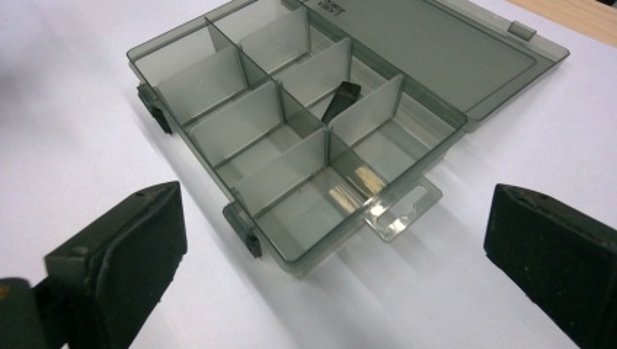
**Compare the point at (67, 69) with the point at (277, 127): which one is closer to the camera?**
The point at (277, 127).

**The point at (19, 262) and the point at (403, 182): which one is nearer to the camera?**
The point at (403, 182).

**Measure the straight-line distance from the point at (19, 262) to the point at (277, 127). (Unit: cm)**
18.0 centimeters.

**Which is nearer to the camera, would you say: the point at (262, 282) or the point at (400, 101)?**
The point at (262, 282).

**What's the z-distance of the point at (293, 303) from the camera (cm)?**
17.1 centimeters.

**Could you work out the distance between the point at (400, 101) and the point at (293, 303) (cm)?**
14.6 centimeters.

